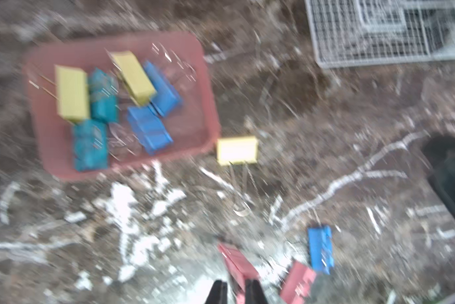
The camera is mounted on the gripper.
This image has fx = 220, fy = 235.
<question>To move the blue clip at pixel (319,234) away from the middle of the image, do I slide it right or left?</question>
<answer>Right.</answer>
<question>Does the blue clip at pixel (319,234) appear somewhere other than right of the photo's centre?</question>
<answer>No.</answer>
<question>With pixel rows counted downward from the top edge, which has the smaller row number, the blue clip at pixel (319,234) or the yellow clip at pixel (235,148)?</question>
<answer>The yellow clip.</answer>
